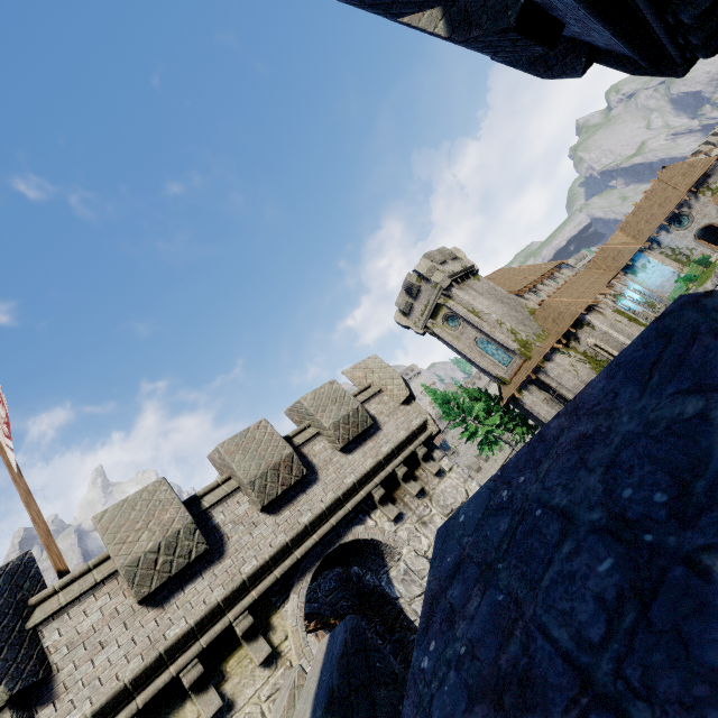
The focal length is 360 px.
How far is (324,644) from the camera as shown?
325 centimetres

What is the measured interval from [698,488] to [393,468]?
31.9 feet

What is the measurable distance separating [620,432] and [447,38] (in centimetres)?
543

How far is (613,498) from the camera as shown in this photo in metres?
0.68

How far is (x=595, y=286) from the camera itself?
118ft

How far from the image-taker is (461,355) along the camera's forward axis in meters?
36.9

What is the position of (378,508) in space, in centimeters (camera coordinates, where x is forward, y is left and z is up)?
(931, -51, -389)

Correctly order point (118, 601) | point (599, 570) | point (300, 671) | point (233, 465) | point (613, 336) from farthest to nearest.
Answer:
point (613, 336) > point (233, 465) > point (118, 601) > point (300, 671) > point (599, 570)

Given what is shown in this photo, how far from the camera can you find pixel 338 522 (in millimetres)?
8453

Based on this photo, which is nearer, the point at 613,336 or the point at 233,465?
the point at 233,465

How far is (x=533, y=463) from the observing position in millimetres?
1030

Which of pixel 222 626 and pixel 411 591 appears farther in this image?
pixel 411 591

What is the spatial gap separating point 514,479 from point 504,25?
16.5 feet

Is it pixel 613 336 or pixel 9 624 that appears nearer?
pixel 9 624

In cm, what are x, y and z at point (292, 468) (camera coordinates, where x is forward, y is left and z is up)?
(859, 160, -262)

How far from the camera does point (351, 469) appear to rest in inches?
370

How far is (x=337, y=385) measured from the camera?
421 inches

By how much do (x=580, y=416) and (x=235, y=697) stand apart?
832cm

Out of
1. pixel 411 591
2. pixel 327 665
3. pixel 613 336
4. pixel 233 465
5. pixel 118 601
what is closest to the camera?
pixel 327 665

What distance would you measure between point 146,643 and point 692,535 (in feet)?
27.3

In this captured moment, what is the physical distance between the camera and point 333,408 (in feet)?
32.9

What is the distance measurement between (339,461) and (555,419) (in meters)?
8.90

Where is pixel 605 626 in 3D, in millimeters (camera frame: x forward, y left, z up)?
(579, -397, -431)
